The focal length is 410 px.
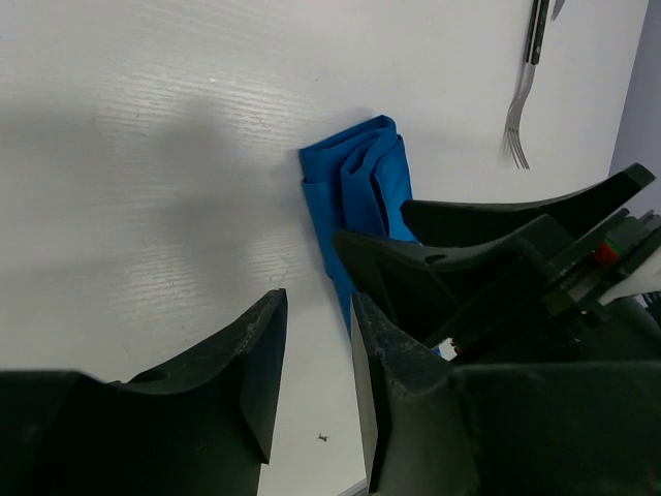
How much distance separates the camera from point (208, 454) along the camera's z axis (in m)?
0.061

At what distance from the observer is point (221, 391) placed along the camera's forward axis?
0.212 feet

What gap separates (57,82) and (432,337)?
185mm

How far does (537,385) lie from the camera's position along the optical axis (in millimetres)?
33

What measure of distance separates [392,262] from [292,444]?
0.662 ft

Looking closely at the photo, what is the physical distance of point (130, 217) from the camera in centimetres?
19.8

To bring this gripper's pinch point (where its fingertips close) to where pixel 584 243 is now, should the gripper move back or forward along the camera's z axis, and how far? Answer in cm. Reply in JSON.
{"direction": "back", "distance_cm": 3.0}

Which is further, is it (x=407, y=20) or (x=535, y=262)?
(x=407, y=20)

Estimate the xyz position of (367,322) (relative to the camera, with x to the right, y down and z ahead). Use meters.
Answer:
(0.009, 0.018, 0.106)

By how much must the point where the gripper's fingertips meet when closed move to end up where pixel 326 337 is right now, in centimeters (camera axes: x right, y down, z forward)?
(0.1, 4.6, 15.4)

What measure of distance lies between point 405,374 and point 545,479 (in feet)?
0.144

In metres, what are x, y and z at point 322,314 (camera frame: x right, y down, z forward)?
(-0.008, 0.044, 0.296)

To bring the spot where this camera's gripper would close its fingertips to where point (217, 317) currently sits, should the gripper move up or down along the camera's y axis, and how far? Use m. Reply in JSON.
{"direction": "down", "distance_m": 0.022}

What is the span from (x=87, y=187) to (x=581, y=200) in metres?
0.217

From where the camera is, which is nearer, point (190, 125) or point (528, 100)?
point (190, 125)

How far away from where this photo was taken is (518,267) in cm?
11.8

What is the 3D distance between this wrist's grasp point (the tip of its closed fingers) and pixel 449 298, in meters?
0.050

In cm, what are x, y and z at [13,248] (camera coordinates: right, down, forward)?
(-13.7, -0.2, 17.1)

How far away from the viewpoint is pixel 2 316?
0.570ft

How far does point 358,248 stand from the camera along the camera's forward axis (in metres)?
0.195

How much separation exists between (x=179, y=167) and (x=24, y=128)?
6.5 centimetres

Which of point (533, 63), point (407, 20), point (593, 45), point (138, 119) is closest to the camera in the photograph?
point (138, 119)

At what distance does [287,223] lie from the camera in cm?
25.7

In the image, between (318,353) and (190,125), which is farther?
(318,353)

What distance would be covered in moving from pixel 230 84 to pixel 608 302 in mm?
197

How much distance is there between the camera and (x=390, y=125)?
26.4 cm

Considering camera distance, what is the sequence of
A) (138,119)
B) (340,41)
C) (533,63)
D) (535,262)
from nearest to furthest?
1. (535,262)
2. (138,119)
3. (340,41)
4. (533,63)
